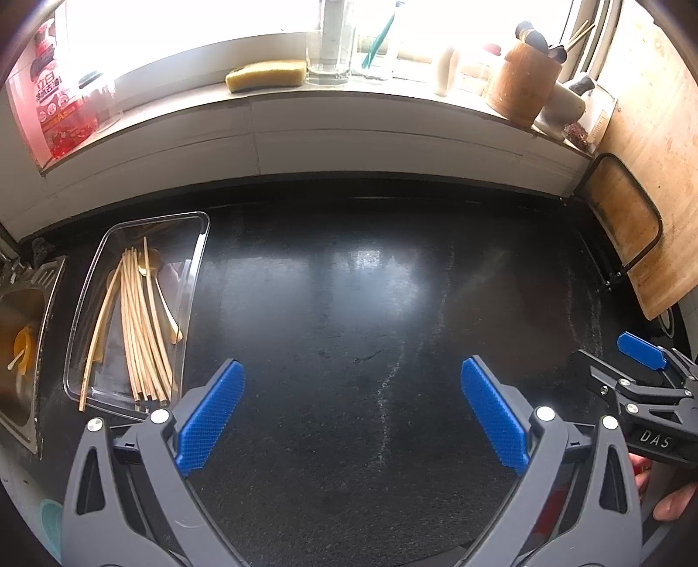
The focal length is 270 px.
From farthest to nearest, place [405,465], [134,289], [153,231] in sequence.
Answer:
[153,231]
[134,289]
[405,465]

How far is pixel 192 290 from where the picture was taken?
0.266 metres

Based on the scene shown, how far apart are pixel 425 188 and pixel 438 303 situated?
0.676ft

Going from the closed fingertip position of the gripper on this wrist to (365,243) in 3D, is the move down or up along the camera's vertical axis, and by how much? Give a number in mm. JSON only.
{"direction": "up", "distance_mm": 92}

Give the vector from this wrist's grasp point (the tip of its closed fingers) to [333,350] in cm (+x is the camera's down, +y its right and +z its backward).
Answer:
(3.9, -1.8, -16.3)

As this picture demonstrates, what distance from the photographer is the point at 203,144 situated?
302mm

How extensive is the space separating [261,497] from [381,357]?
210mm

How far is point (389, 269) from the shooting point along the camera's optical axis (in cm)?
35.6

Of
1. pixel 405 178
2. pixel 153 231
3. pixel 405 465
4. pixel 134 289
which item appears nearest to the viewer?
pixel 405 465

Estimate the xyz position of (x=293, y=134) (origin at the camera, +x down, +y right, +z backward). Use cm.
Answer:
(-20.6, -7.7, -32.4)

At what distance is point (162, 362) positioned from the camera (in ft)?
0.835

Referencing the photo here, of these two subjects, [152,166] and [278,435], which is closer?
[278,435]

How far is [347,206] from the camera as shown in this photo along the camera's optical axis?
16.13 inches

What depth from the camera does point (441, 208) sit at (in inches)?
16.97

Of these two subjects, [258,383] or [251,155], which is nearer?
[258,383]

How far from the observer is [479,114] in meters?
0.310

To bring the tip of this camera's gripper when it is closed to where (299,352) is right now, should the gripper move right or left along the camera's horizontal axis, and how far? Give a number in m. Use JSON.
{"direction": "left", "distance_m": 0.055}

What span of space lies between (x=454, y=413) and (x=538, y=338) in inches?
7.32

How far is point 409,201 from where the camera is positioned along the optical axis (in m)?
0.430

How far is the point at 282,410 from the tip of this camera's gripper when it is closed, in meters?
0.173

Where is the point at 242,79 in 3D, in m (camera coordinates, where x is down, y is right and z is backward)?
(-0.259, -0.135, -0.246)

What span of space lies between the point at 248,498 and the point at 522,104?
25.11 inches

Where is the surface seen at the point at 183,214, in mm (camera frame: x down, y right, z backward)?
(-98, -234, -316)

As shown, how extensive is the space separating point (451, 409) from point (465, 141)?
0.389m

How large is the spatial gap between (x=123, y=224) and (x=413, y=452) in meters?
0.508

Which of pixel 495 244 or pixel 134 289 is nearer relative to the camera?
pixel 134 289

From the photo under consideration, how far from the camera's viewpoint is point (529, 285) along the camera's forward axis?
369 mm
